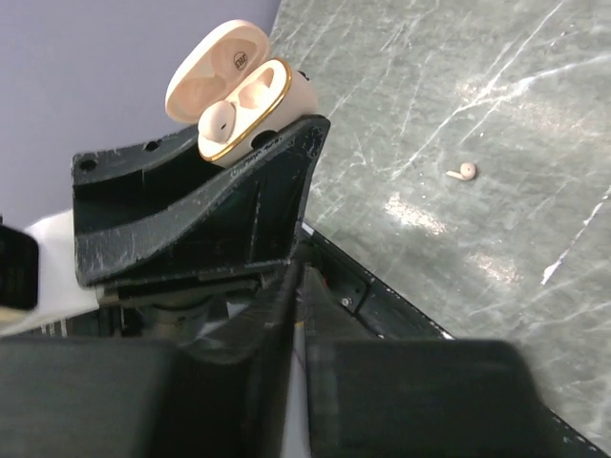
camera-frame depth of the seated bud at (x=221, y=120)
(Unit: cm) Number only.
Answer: 15.5
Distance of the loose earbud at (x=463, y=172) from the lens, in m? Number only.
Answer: 0.397
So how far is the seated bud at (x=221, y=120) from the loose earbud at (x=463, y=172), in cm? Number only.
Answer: 31.3
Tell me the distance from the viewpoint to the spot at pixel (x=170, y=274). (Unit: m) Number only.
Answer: 0.174
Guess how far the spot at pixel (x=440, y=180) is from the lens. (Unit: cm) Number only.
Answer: 42.3
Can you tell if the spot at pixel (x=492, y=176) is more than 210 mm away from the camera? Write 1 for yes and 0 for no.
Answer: 1
